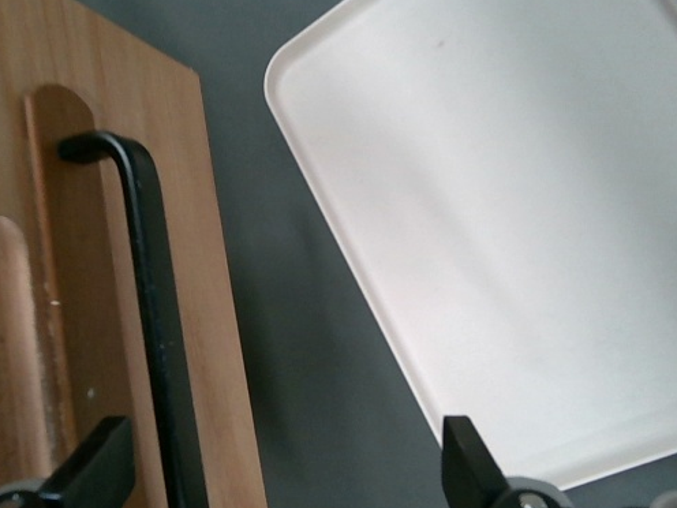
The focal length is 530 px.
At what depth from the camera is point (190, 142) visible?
271 millimetres

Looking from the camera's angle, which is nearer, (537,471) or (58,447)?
(58,447)

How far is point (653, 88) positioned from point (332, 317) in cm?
26.5

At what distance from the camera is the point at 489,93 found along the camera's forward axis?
36.8 cm

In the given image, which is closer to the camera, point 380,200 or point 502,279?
point 502,279

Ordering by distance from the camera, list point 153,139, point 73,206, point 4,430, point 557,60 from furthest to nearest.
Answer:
point 557,60 > point 153,139 > point 73,206 > point 4,430

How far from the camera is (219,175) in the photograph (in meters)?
0.44

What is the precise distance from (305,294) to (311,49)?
19.3 cm

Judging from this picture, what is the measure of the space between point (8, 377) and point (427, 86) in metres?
0.33

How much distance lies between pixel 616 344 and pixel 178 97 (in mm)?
305

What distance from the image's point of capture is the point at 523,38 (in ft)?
1.18

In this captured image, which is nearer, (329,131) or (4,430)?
(4,430)

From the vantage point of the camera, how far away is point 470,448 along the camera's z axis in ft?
0.39

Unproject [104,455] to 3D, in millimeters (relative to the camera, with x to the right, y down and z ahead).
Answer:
(-56, 48, 123)

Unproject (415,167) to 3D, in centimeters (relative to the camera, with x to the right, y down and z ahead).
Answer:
(5.6, -6.3, 38.5)

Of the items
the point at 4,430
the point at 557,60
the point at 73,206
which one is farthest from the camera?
the point at 557,60

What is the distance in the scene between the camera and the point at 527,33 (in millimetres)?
360

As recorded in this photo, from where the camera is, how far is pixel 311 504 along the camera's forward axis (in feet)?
1.37

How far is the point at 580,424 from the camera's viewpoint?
0.35m

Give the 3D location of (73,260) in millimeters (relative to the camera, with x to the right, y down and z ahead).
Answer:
(-85, 2, 163)

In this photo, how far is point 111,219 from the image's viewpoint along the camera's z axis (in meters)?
0.18

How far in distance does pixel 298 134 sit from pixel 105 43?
0.697 ft

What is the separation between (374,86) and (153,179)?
261 millimetres
